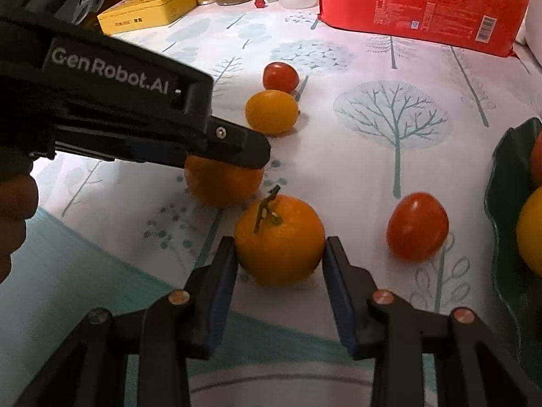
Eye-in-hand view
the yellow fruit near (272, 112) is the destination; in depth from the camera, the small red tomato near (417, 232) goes farther
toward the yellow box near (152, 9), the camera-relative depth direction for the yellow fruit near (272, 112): farther
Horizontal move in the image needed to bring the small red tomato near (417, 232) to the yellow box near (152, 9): left.
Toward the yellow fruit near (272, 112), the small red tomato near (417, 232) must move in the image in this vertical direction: up.
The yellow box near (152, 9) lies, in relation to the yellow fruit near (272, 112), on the left side of it in the image.
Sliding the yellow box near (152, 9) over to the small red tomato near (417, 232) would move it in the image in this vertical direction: down.
